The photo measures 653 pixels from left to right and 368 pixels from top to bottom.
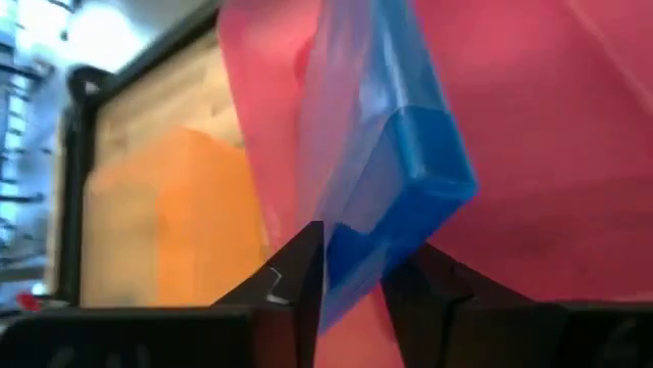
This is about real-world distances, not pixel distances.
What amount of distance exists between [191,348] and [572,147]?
7.13 inches

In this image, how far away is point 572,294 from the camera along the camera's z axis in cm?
14.7

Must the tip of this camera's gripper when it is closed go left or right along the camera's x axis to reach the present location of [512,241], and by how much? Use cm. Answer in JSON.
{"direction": "right", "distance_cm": 8.2}

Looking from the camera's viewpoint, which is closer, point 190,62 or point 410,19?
point 410,19

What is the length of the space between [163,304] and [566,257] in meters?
0.358

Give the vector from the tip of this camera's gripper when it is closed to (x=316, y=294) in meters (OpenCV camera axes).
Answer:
(-0.013, 0.010, -0.023)

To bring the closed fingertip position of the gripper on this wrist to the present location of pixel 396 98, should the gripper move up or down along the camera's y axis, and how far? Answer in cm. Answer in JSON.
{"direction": "up", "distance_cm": 3.4}

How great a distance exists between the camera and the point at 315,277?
81 mm

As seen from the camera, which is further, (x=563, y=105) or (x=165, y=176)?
(x=165, y=176)

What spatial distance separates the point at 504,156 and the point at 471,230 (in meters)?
0.041

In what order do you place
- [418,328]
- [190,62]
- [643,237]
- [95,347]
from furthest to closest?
1. [190,62]
2. [643,237]
3. [418,328]
4. [95,347]

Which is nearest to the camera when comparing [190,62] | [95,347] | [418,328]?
[95,347]

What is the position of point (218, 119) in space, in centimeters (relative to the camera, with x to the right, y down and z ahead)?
(-10.4, -6.3, 32.4)

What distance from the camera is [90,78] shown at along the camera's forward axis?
490 mm

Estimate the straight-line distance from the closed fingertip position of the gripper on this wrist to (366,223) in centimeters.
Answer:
3.8

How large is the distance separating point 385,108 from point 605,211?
141 mm

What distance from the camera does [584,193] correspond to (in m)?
0.150

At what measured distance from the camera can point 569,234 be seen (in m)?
0.151

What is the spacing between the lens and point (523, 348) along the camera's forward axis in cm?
4.1

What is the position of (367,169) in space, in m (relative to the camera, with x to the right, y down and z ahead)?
(0.009, -0.003, 0.073)

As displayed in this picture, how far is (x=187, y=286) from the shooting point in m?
0.332

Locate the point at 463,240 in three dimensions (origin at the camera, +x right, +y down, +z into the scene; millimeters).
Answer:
(73, 30, 174)

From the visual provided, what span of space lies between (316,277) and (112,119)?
51.3cm

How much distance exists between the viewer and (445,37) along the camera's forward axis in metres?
0.191

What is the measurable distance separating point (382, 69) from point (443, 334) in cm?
5.3

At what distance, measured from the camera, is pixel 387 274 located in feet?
0.286

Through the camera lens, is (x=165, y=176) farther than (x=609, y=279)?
Yes
